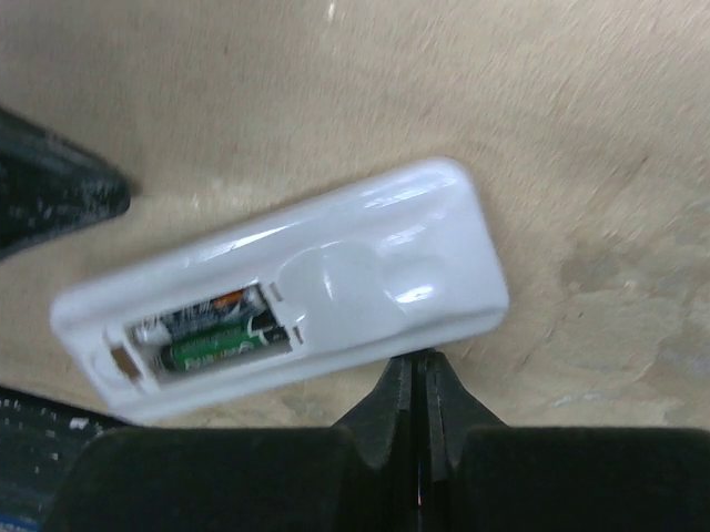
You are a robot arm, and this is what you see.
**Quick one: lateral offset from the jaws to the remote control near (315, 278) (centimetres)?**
2.8 cm to the left

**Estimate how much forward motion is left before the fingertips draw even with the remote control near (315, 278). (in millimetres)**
About 6 mm

